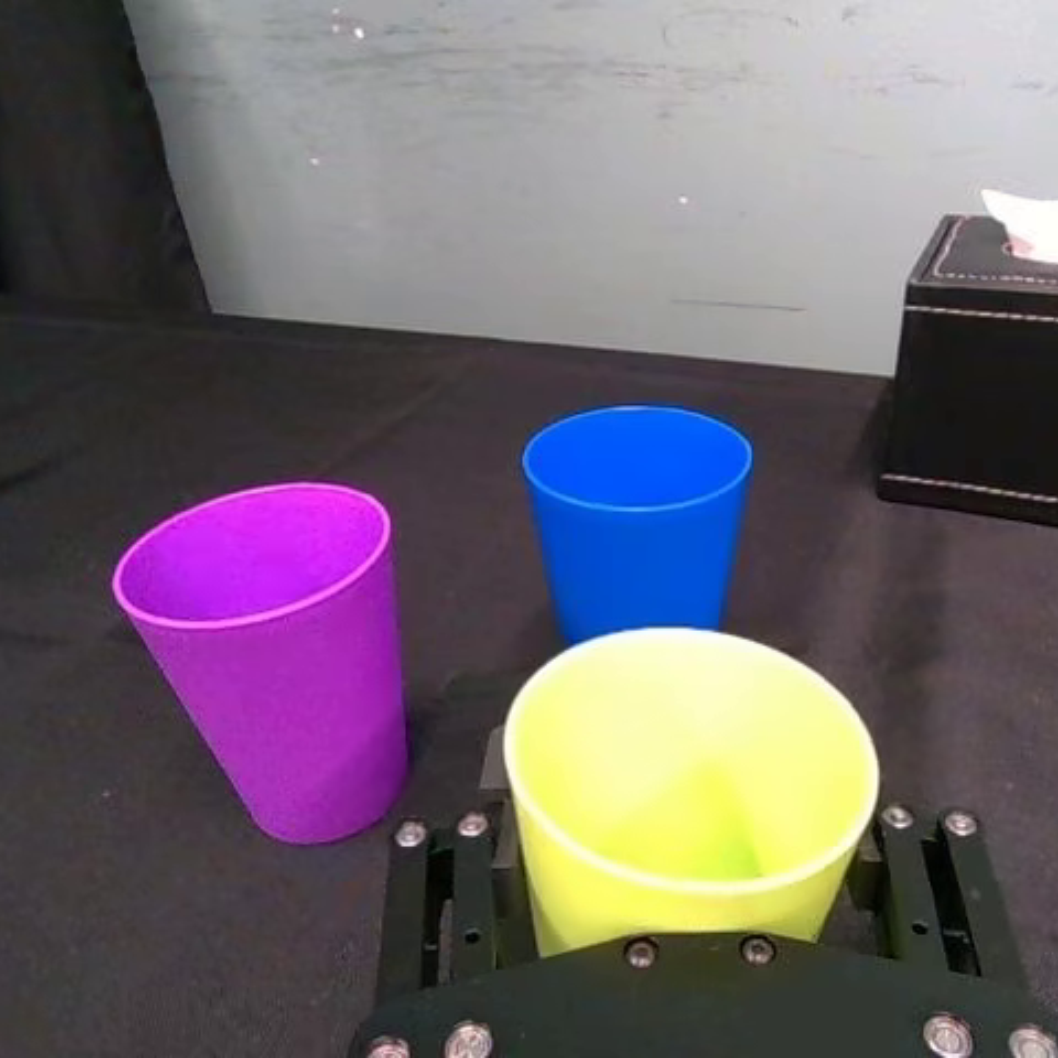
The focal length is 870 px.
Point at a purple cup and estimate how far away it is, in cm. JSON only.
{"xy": [243, 662], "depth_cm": 18.5}
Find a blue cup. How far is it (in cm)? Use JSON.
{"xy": [635, 486], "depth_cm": 27.8}
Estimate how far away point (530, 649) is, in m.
0.300
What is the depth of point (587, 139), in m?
0.754
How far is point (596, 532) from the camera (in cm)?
21.9
